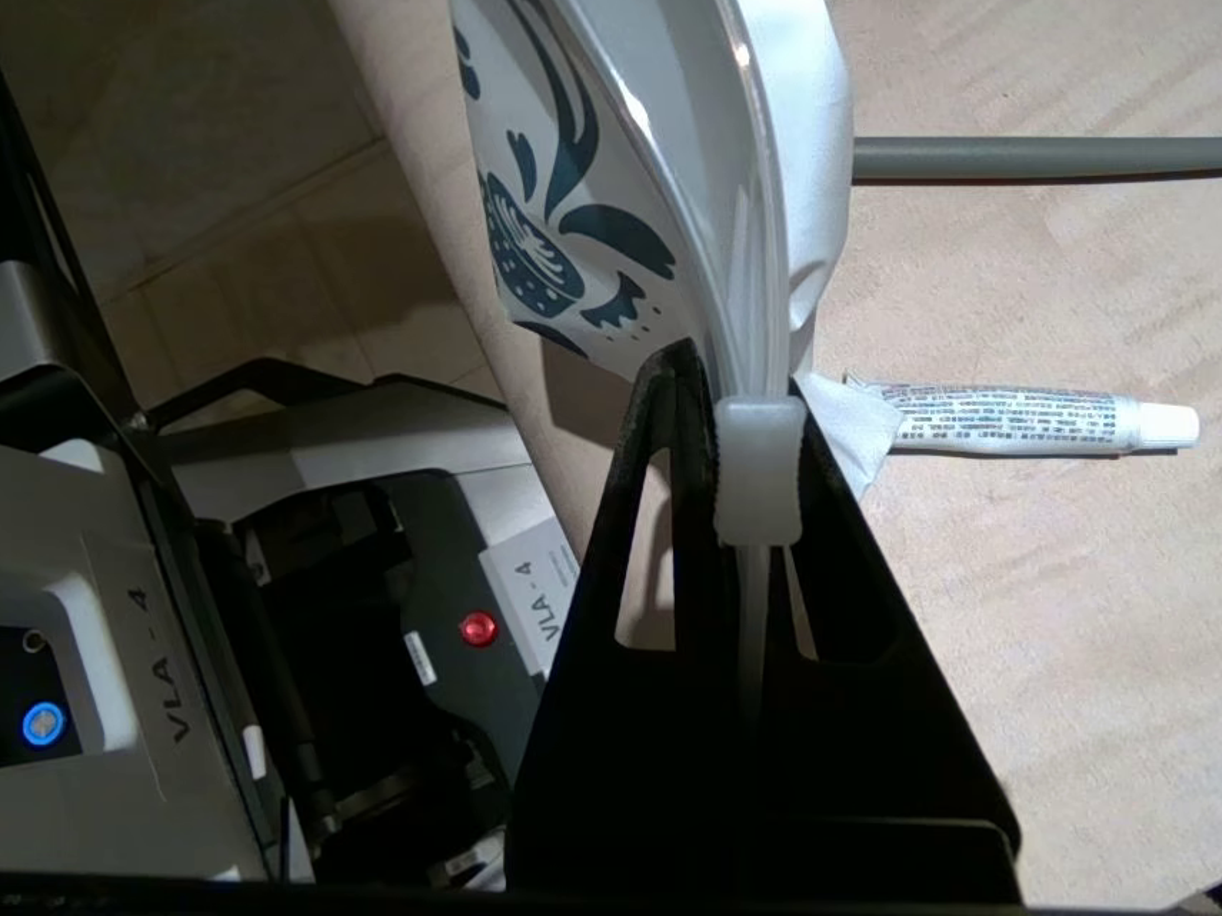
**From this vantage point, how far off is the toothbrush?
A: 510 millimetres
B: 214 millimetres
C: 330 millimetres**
B

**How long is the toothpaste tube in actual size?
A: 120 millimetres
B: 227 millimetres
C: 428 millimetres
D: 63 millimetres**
D

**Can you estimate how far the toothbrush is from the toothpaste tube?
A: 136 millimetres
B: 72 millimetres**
B

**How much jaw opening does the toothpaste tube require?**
15 millimetres.

